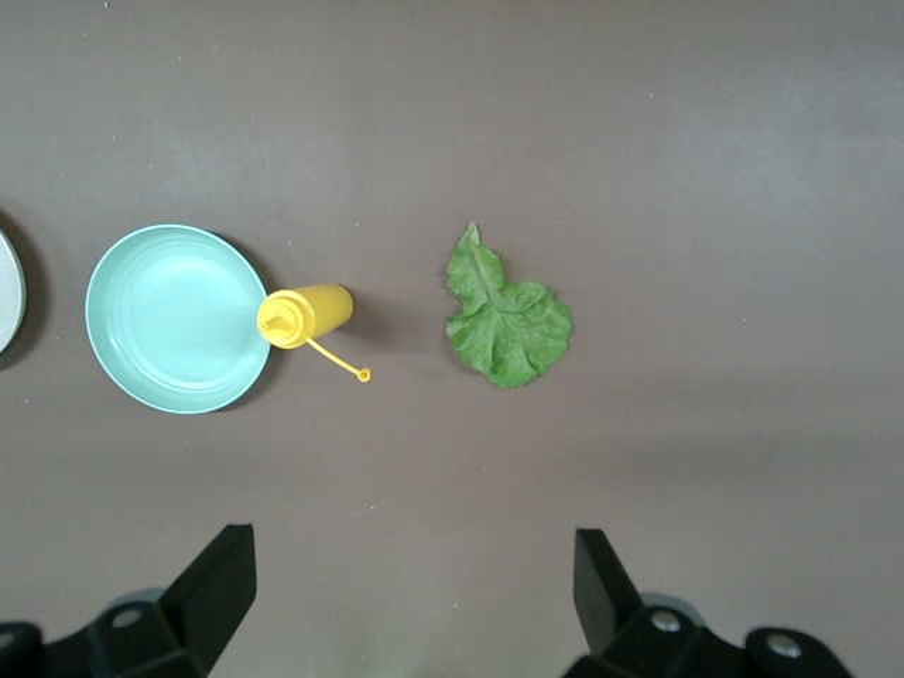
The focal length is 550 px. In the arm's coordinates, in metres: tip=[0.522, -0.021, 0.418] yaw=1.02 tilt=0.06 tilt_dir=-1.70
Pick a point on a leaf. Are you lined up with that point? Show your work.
Leaf: pixel (510, 332)
Where the gripper would land: (462, 344)
Offset right in the image ≈ 0.049 m
Offset up in the image ≈ 0.011 m
Image right, in the arm's axes = (cos(yaw), sin(yaw)) = (cos(1.02), sin(1.02)) = (0.523, 0.852)
Image up, in the arm's axes = (-sin(yaw), cos(yaw)) = (-0.852, 0.523)
Move = offset right × image right + offset up × image up = 0.049 × (0.523, 0.852) + 0.011 × (-0.852, 0.523) = (0.016, 0.048) m
New position = tip + move = (0.522, -0.021) + (0.016, 0.048) = (0.538, 0.027) m
Distance to move = √(0.016² + 0.048²) = 0.051 m
Lined up (within 0.02 m)? 0.051 ≥ 0.02, so no
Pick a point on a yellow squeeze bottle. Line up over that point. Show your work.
Yellow squeeze bottle: pixel (293, 317)
Where the gripper would land: (462, 344)
Offset right in the image ≈ -0.128 m
Offset up in the image ≈ 0.042 m
Image right, in the arm's axes = (cos(yaw), sin(yaw)) = (cos(1.02), sin(1.02)) = (0.523, 0.852)
Image up, in the arm's axes = (-sin(yaw), cos(yaw)) = (-0.852, 0.523)
Move = offset right × image right + offset up × image up = -0.128 × (0.523, 0.852) + 0.042 × (-0.852, 0.523) = (-0.103, -0.087) m
New position = tip + move = (0.522, -0.021) + (-0.103, -0.087) = (0.419, -0.108) m
Distance to move = √((-0.103)² + (-0.087)²) = 0.135 m
Lined up before the move (within 0.02 m)? 0.135 ≥ 0.02, so no
